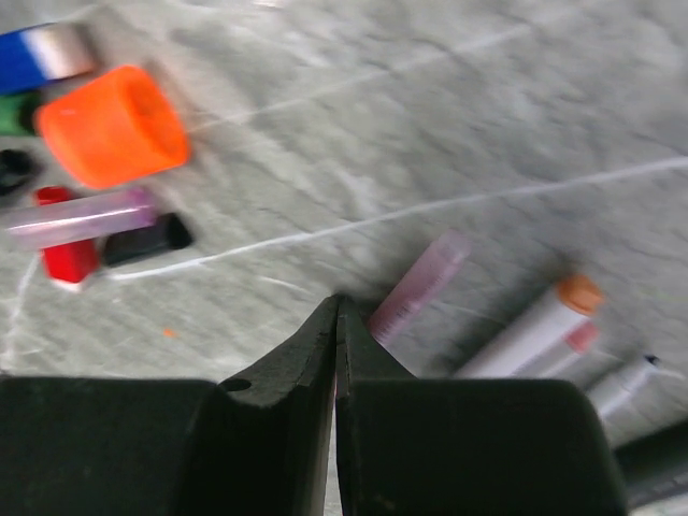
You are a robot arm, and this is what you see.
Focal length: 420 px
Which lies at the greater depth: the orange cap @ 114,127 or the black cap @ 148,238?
the black cap
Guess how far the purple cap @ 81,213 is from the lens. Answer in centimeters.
12.7 centimeters
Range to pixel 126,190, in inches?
5.1 inches
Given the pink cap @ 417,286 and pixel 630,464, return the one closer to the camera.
the pink cap @ 417,286
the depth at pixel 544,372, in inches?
5.5 inches
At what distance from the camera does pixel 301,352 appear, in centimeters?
9.6 centimeters
